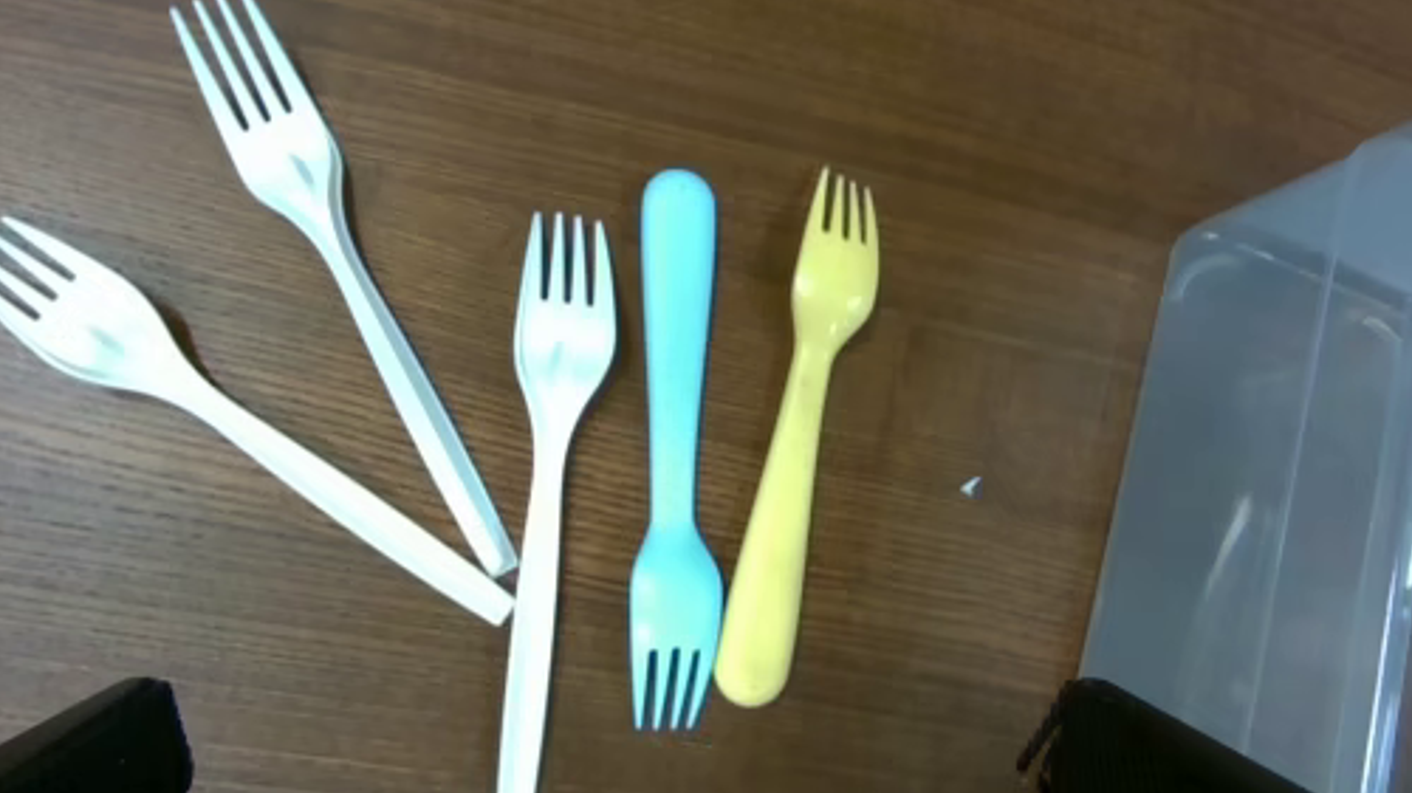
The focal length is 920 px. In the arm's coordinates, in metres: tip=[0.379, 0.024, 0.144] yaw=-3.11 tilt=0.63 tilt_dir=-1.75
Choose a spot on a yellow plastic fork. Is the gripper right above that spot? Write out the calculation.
Yellow plastic fork: at (837, 258)
Going straight down, the gripper lands at: (529, 617)
Error right in the image ≈ 0.086 m
Error up in the image ≈ 0.102 m
Image right, in the arm's axes = (cos(yaw), sin(yaw)) = (cos(-3.11), sin(-3.11)) = (-1.000, -0.032)
Image up, in the arm's axes = (-sin(yaw), cos(yaw)) = (0.032, -1.000)
Move = error right * image right + error up * image up = 0.086 * (-1.000, -0.032) + 0.102 * (0.032, -1.000) = (-0.083, -0.105) m
New position = tip + move = (0.379, 0.024) + (-0.083, -0.105) = (0.296, -0.081) m
Distance to move = sqrt((-0.083)^2 + (-0.105)^2) = 0.134 m
Lined up (within 0.02 m)? 0.134 >= 0.02, so no
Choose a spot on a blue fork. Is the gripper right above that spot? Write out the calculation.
Blue fork: at (673, 594)
Going straight down, the gripper lands at: (529, 617)
Error right in the image ≈ 0.038 m
Error up in the image ≈ 0.007 m
Image right, in the arm's axes = (cos(yaw), sin(yaw)) = (cos(-3.11), sin(-3.11)) = (-1.000, -0.032)
Image up, in the arm's axes = (-sin(yaw), cos(yaw)) = (0.032, -1.000)
Move = error right * image right + error up * image up = 0.038 * (-1.000, -0.032) + 0.007 * (0.032, -1.000) = (-0.038, -0.008) m
New position = tip + move = (0.379, 0.024) + (-0.038, -0.008) = (0.341, 0.016) m
Distance to move = sqrt((-0.038)^2 + (-0.008)^2) = 0.039 m
Lined up (within 0.02 m)? 0.039 >= 0.02, so no
